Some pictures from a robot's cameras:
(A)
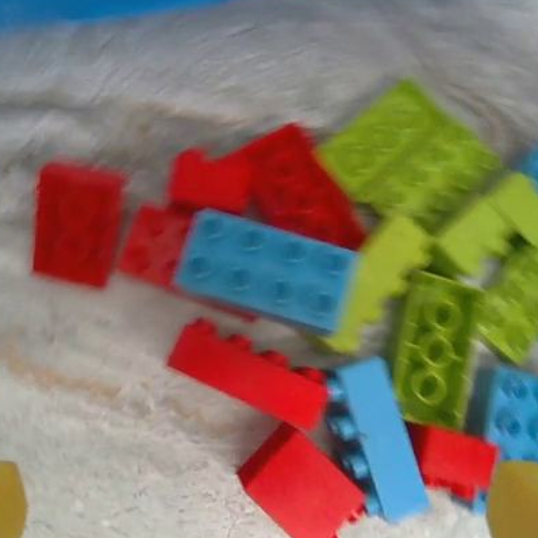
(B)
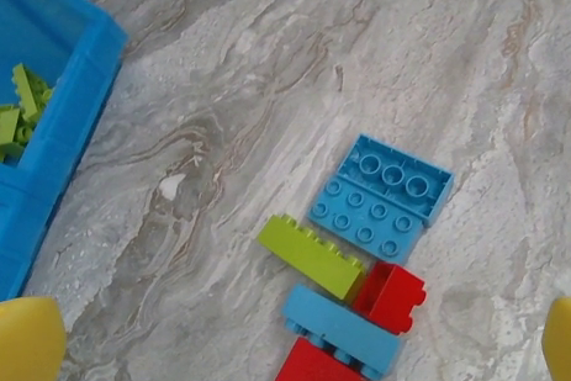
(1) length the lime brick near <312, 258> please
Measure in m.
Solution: 0.065
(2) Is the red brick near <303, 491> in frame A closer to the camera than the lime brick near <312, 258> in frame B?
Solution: Yes
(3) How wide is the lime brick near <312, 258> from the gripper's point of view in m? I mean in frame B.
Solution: 0.022
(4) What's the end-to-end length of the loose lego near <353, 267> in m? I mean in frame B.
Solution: 0.065
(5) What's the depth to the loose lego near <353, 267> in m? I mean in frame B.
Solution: 0.266
